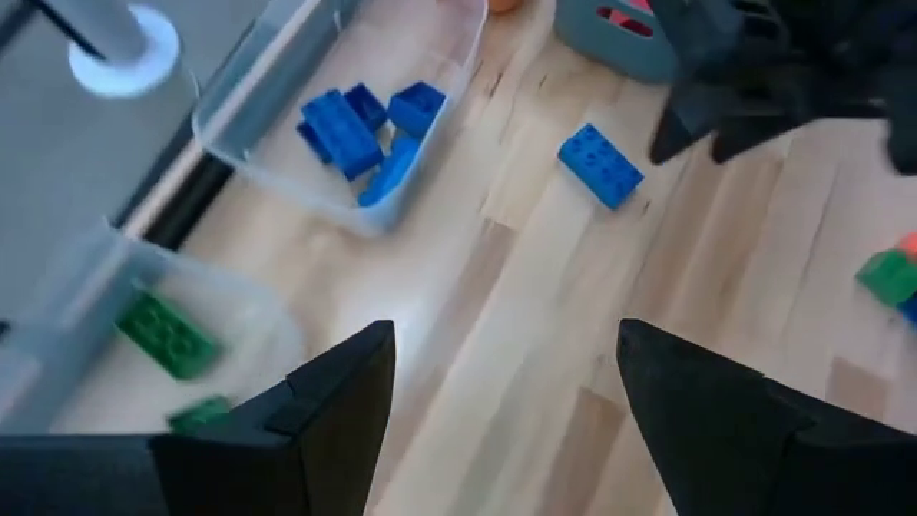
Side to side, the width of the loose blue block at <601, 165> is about 3.8 cm.
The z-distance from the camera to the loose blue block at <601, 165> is 37.0 cm.
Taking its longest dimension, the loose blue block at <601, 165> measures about 6.8 cm.
